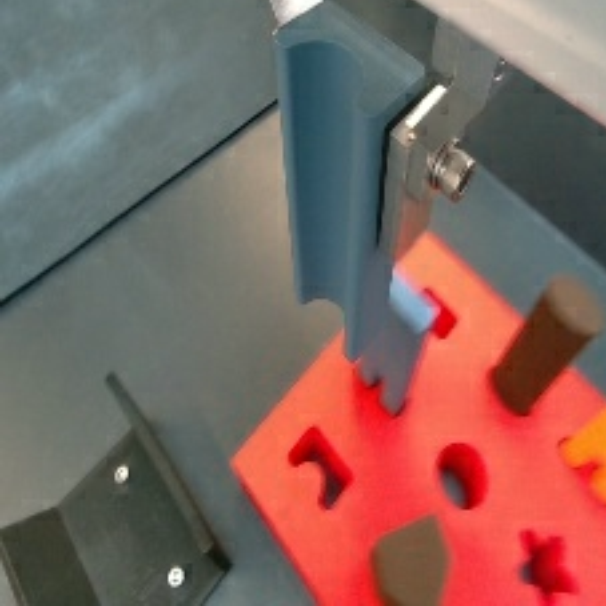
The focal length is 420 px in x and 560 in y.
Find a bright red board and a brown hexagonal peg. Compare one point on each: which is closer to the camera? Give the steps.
Bright red board: pixel (388, 468), depth ≈ 29.8 cm
Brown hexagonal peg: pixel (412, 561), depth ≈ 22.8 cm
Depths: 22.8 < 29.8
Answer: brown hexagonal peg
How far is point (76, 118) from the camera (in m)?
0.422
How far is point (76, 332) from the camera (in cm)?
38.9
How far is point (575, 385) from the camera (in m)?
0.331
